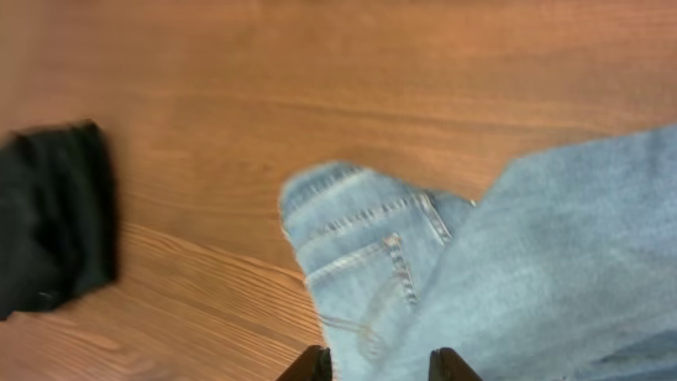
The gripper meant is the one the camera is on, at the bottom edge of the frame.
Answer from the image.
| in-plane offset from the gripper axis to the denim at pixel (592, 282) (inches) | 7.3 right / 4.9 down |
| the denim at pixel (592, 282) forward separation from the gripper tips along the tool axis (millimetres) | 225 |
